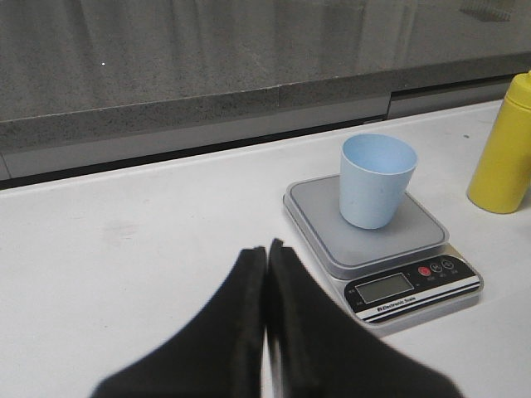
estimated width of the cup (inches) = 2.6
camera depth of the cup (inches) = 17.4
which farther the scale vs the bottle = bottle
